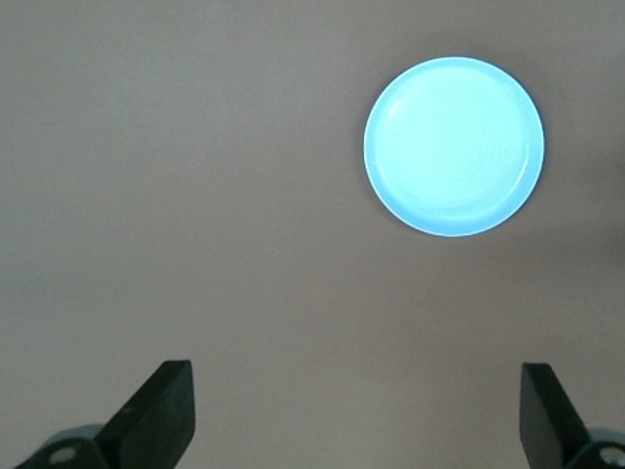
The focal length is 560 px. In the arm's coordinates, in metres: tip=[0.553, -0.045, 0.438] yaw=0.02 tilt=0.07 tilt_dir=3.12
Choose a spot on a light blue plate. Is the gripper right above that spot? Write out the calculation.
Light blue plate: at (455, 148)
Going straight down, the gripper lands at: (411, 207)
Error right in the image ≈ 0.047 m
Error up in the image ≈ 0.062 m
Image right, in the arm's axes = (cos(yaw), sin(yaw)) = (cos(0.02), sin(0.02)) = (1.000, 0.020)
Image up, in the arm's axes = (-sin(yaw), cos(yaw)) = (-0.020, 1.000)
Move = error right × image right + error up × image up = 0.047 × (1.000, 0.020) + 0.062 × (-0.020, 1.000) = (0.046, 0.063) m
Target = tip + move = (0.553, -0.045) + (0.046, 0.063) = (0.599, 0.018) m
Distance to move = √(0.046² + 0.063²) = 0.078 m
Lined up (within 0.02 m)? 0.078 ≥ 0.02, so no
